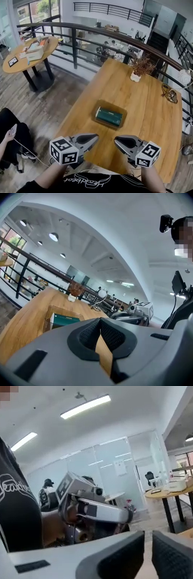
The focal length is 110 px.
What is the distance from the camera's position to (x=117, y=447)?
3.370m

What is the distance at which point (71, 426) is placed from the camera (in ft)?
13.035

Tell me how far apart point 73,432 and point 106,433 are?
1302 mm

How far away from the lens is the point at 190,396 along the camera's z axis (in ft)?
3.374

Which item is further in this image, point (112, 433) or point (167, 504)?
point (112, 433)

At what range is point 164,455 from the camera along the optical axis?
9.044 ft

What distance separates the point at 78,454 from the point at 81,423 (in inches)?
43.73

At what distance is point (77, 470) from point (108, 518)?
3.844 meters

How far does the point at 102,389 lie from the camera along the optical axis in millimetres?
2592

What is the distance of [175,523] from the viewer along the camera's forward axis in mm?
1616

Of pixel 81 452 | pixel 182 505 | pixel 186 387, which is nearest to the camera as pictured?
pixel 186 387

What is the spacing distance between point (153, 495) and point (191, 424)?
5.540 m

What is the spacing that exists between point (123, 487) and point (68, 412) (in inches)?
98.94

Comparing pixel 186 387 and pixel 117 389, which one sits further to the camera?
pixel 117 389

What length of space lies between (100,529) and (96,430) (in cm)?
394.8

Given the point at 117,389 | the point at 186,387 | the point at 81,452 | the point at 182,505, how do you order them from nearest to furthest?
the point at 186,387
the point at 182,505
the point at 117,389
the point at 81,452

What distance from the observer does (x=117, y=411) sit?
3.261m

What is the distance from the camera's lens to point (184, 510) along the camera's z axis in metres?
1.866

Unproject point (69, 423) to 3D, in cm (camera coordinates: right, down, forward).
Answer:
(-107.8, -205.1, 384.7)

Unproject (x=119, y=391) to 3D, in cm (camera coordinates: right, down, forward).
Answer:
(40.6, -263.8, 258.7)

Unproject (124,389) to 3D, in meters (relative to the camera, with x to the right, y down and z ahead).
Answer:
(0.556, -2.674, 2.512)

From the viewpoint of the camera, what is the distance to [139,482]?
3.123m

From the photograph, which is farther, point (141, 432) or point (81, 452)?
point (81, 452)
